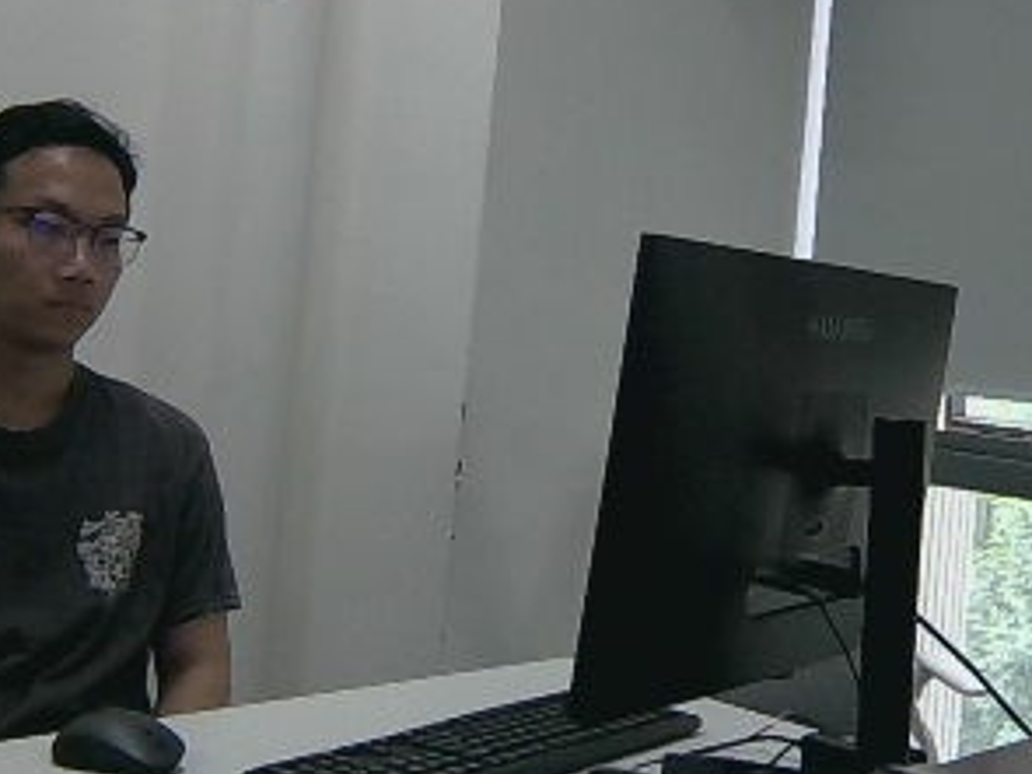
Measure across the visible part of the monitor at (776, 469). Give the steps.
Real size ~ 31.3 cm
Edge pixels: (743, 686), (809, 260)
Size in pixels = sqrt((809 - 743)**2 + (686 - 260)**2) = 431 px
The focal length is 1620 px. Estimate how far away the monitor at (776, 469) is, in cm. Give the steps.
Distance = focal length * real size / size in pixels = 1620 * 31.3 / 431 = 117.6 cm
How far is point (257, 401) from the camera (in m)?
2.492
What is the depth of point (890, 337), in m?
1.331
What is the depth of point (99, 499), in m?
1.690
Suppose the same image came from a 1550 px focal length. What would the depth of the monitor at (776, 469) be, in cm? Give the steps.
Distance = focal length * real size / size in pixels = 1550 * 31.3 / 431 = 112.6 cm
